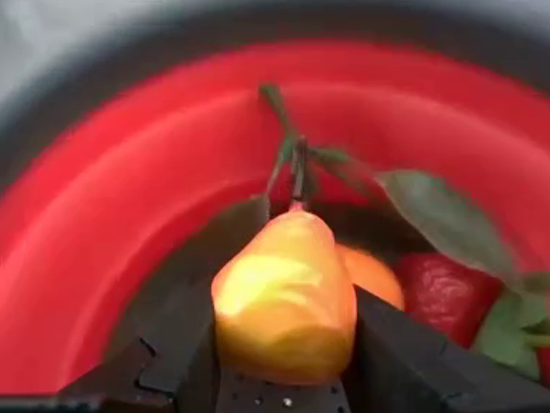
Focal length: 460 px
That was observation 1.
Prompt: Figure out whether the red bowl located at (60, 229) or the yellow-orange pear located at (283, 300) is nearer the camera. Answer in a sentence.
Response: Comparing the yellow-orange pear located at (283, 300) with the red bowl located at (60, 229), the nearer to the camera is the yellow-orange pear.

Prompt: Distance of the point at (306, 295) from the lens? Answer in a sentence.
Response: The camera is separated from the point at (306, 295) by 3.3 inches.

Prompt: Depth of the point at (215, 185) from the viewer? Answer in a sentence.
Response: The depth at the point at (215, 185) is 6.0 inches.

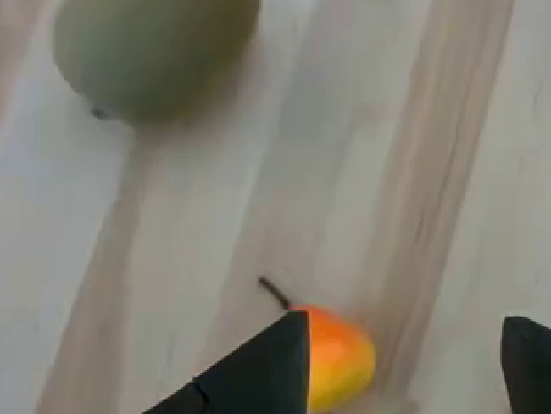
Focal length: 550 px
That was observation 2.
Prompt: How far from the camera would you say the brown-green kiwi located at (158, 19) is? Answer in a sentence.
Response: From the lens, the brown-green kiwi located at (158, 19) is about 6.5 inches away.

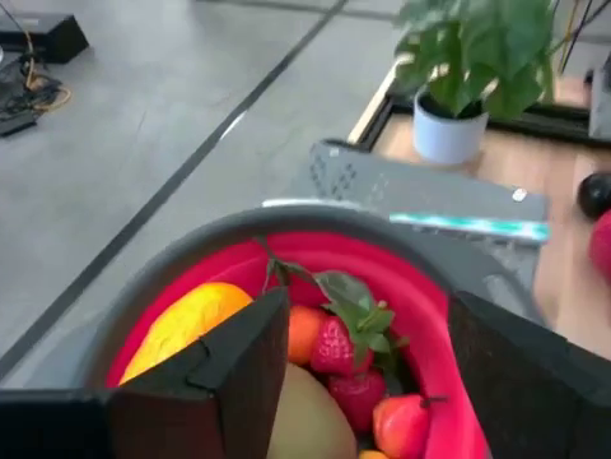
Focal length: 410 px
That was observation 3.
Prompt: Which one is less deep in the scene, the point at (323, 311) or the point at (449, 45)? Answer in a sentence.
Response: Between the point at (323, 311) and the point at (449, 45), the one more in the foreground is the point at (323, 311).

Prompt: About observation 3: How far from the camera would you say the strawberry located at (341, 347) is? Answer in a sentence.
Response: The strawberry located at (341, 347) sits 8.6 inches from the camera.

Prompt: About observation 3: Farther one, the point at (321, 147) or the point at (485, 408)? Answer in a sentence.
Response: Of the two, the point at (321, 147) and the point at (485, 408), the farther is the point at (321, 147).

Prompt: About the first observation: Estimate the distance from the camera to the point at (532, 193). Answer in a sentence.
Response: From the lens, the point at (532, 193) is about 5.1 inches away.

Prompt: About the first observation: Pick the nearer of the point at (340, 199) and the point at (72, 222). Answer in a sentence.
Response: In the depth comparison of the point at (340, 199) and the point at (72, 222), the closer one is the point at (72, 222).

